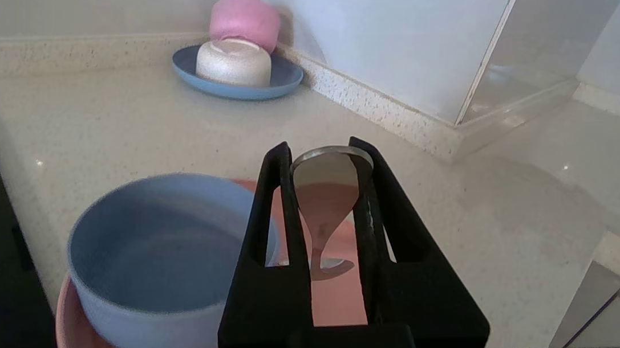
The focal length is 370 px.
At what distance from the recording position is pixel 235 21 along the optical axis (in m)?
0.555

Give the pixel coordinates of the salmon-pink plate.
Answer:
(339, 295)

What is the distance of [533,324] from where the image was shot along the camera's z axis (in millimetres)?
286

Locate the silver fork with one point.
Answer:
(328, 187)

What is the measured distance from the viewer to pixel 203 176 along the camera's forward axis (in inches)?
9.27

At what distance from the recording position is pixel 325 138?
48.1 cm

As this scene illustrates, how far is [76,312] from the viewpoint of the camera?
0.625 ft

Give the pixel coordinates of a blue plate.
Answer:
(238, 93)

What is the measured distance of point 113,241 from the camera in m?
0.218

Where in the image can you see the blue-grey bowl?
(155, 256)

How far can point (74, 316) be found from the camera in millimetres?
188

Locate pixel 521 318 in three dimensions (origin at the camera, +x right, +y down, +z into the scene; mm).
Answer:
(161, 111, 289)

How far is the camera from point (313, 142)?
45.9 centimetres
